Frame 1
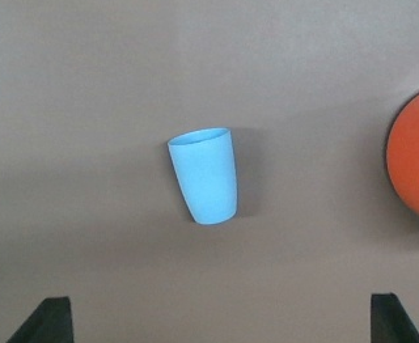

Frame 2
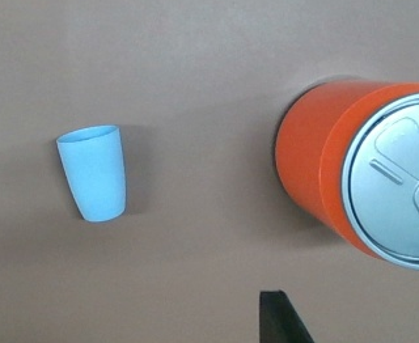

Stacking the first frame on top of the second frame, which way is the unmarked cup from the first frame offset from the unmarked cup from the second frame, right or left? right
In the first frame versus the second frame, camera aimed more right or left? left
